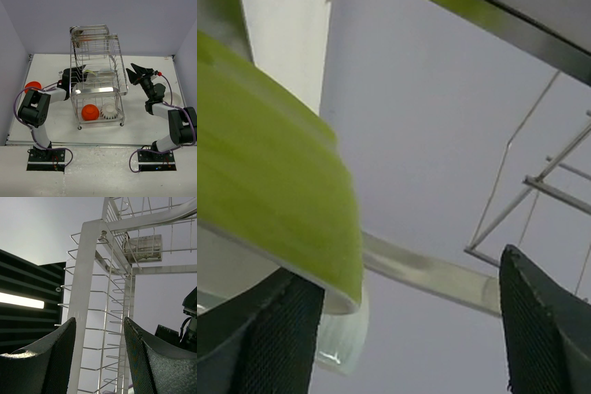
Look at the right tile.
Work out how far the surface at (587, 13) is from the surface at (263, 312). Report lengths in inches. Roughly 3.3 inches in a straight line.
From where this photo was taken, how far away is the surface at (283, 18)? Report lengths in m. 0.371 meters.
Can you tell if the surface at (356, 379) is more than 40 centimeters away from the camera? yep
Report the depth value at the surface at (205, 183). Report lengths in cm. The camera is 10.7 centimeters from the surface at (205, 183).
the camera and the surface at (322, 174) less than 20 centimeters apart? yep
